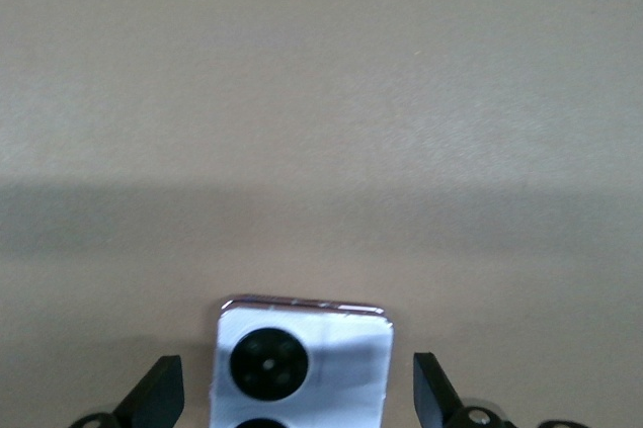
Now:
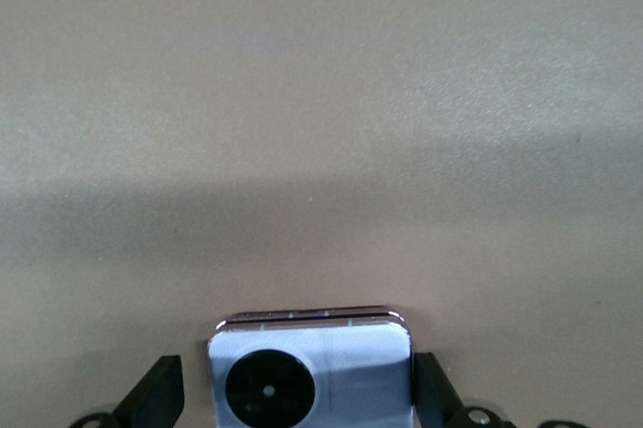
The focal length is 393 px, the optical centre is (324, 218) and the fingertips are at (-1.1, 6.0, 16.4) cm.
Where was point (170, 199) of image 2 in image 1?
[177, 196]
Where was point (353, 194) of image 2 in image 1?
[347, 208]
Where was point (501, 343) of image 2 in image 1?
[468, 342]
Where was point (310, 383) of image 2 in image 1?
[305, 361]
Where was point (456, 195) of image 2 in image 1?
[429, 218]
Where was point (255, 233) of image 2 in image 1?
[259, 231]
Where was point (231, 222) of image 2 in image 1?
[237, 220]
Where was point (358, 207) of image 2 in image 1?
[350, 219]
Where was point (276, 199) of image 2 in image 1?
[280, 205]
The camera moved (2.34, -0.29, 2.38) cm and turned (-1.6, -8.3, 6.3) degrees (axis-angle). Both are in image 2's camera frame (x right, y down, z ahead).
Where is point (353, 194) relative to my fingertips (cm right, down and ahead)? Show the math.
Match in image 1: (347, 208)
Lens distortion: small
With the camera's turn undone = (347, 208) rotated by (1.6, 8.3, -6.3) degrees = (403, 191)
Disparity in x = 403 - 353 = 50 px
Pixels from centre = 403 - 324 = 79 px
Depth = (focal length * move right - pixels from centre * move ahead) / disparity = (393 * 2.34 - 79 * 2.38) / 50 = (919.62 - 188.02) / 50 = 731.6 / 50 = 14.6 cm
Right of the camera = (x - centre x) * depth / focal length = (353 - 324) * 14.6 / 393 = 1.1 cm
Down from the camera = (y - centre y) * depth / focal length = (194 - 218) * 14.6 / 393 = -0.9 cm
Offset = (right, down, depth) - fingertips = (1.1, -0.9, 14.6) - (-1.1, 6.0, 16.4) = (2.2, -6.9, -1.8) cm
If I closed now, would that point be between the fingertips? no
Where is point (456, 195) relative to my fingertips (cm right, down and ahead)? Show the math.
Match in image 1: (429, 218)
Lens distortion: small
With the camera's turn undone = (429, 218) rotated by (1.6, 8.3, -6.3) degrees = (492, 191)
Disparity in x = 492 - 456 = 36 px
Pixels from centre = 492 - 324 = 168 px
Depth = (focal length * move right - pixels from centre * move ahead) / disparity = (393 * 2.34 - 168 * 2.38) / 36 = (919.62 - 399.84) / 36 = 519.78 / 36 = 14.4 cm
Right of the camera = (x - centre x) * depth / focal length = (456 - 324) * 14.4 / 393 = 4.8 cm
Down from the camera = (y - centre y) * depth / focal length = (195 - 218) * 14.4 / 393 = -0.8 cm
Offset = (right, down, depth) - fingertips = (4.8, -0.8, 14.4) - (-1.1, 6.0, 16.4) = (5.9, -6.8, -2.0) cm
If I closed now, would that point be between the fingertips? no
